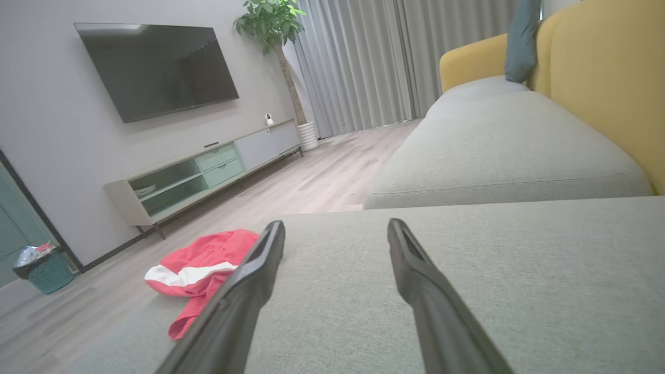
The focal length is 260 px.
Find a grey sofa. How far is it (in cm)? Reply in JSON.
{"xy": [494, 150], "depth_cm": 59.2}
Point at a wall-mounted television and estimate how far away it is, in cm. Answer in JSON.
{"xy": [156, 67], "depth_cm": 206.5}
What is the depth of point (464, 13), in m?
2.794
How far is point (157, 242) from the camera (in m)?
1.840
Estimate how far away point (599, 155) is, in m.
0.477
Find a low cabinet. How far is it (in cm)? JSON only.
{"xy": [208, 172], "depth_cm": 218.3}
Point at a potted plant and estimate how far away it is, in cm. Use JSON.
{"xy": [270, 21], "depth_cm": 291.0}
